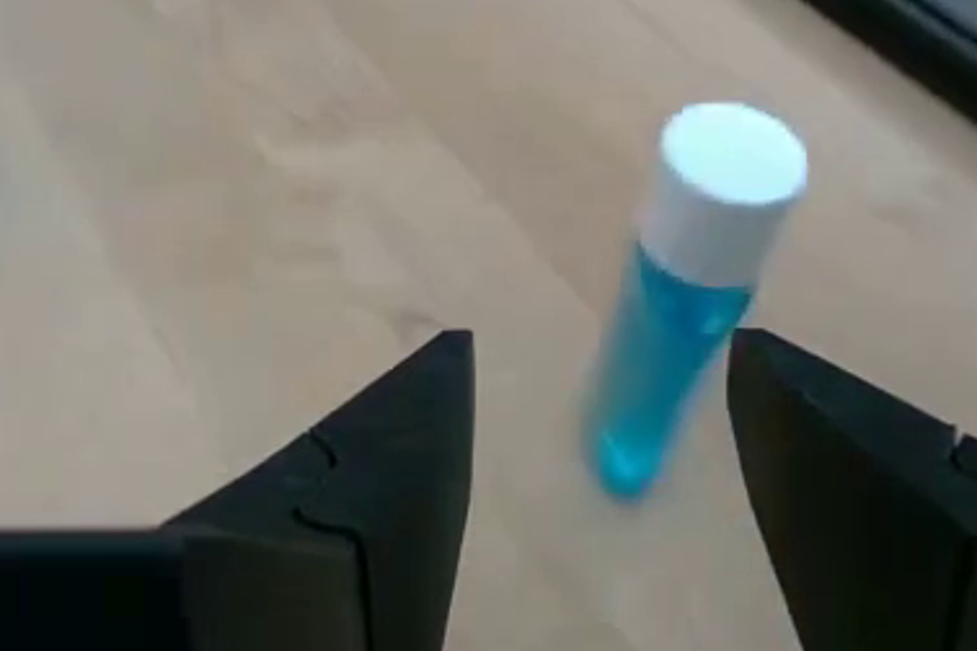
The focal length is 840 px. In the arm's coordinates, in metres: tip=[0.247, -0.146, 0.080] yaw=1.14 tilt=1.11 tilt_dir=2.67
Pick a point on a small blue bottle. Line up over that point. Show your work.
Small blue bottle: at (686, 290)
Going straight down, the gripper lands at: (531, 582)
Error right in the picture ≈ 0.017 m
Error up in the picture ≈ 0.022 m
Picture right, in the arm's axes = (cos(yaw), sin(yaw)) = (cos(1.14), sin(1.14)) = (0.418, 0.909)
Picture up, in the arm's axes = (-sin(yaw), cos(yaw)) = (-0.909, 0.418)
Move = error right * picture right + error up * picture up = 0.017 * (0.418, 0.909) + 0.022 * (-0.909, 0.418) = (-0.013, 0.025) m
Goal = tip + move = (0.247, -0.146) + (-0.013, 0.025) = (0.234, -0.121) m
Length of the move = sqrt((-0.013)^2 + 0.025^2) = 0.028 m
Lined up before the move (within 0.02 m)? 0.028 >= 0.02, so no
